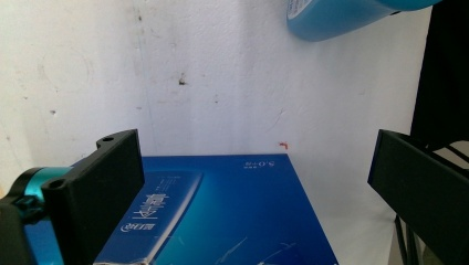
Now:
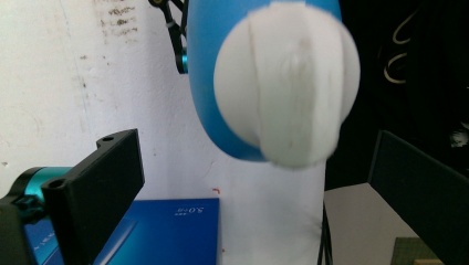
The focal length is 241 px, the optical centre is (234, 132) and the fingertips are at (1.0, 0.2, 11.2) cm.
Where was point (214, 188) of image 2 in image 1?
[281, 142]
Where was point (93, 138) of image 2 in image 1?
[147, 83]
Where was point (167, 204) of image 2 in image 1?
[230, 159]
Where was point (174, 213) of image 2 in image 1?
[242, 166]
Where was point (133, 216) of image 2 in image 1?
[197, 169]
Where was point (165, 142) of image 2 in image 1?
[229, 88]
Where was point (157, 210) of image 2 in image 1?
[221, 164]
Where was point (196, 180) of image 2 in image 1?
[262, 133]
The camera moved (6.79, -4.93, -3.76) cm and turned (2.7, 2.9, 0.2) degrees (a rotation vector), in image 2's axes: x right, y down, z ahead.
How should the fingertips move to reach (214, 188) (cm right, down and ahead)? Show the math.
In image 1: (281, 142)
Lens distortion: small
With the camera's turn undone = (281, 142) rotated by (-2.7, -2.9, -0.2) degrees = (269, 153)
Disparity in x = 269 - 214 = 55 px
Pixels from centre = 269 - 234 = 35 px
Depth = (focal length * move right - pixels from centre * move ahead) / disparity = (241 * 6.79 - 35 * (-3.76)) / 55 = (1636.39 - (-131.6)) / 55 = 1767.99 / 55 = 32.1 cm
Right of the camera = (x - centre x) * depth / focal length = (214 - 234) * 32.1 / 241 = -2.7 cm
Down from the camera = (y - centre y) * depth / focal length = (188 - 132) * 32.1 / 241 = 7.5 cm
Offset = (right, down, depth) - fingertips = (-2.7, 7.5, 32.1) - (1.0, 0.2, 11.2) = (-3.7, 7.3, 20.9) cm
Between the fingers? no
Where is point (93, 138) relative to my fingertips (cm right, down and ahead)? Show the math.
In image 1: (147, 83)
Lens distortion: small
With the camera's turn undone = (147, 83) rotated by (-2.7, -2.9, -0.2) degrees = (134, 94)
Disparity in y = 94 - 138 = -44 px
Pixels from centre = 94 - 132 = -38 px
Depth = (focal length * move down - pixels from centre * move ahead) / disparity = (241 * (-4.93) - (-38) * (-3.76)) / (-44) = (-1188.13 - 142.88) / (-44) = -1331.01 / (-44) = 30.3 cm
Right of the camera ~ -18.0 cm
Down from the camera ~ 0.8 cm
Offset = (right, down, depth) - fingertips = (-18.0, 0.8, 30.3) - (1.0, 0.2, 11.2) = (-19.0, 0.6, 19.1) cm
Between the fingers? no
